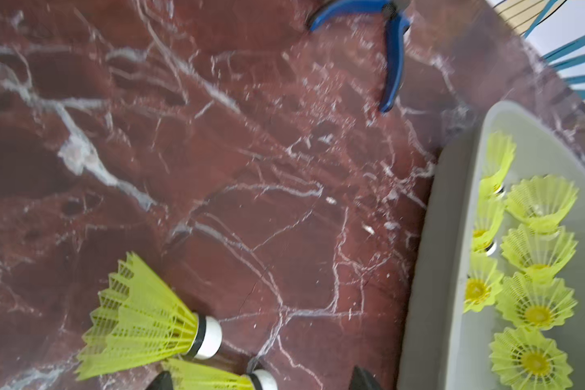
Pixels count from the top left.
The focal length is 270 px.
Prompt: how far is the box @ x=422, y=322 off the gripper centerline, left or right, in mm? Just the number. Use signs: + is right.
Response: 142

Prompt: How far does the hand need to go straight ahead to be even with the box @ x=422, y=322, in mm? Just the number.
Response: 117

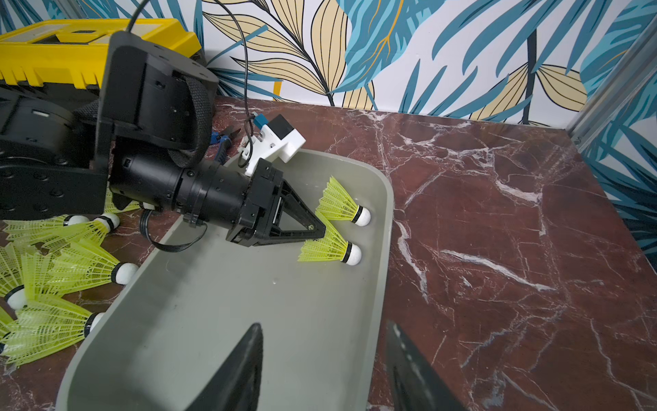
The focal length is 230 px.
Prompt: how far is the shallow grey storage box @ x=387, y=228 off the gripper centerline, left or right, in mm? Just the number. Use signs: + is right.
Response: 73

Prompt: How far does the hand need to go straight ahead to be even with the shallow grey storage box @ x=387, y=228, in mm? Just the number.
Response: 167

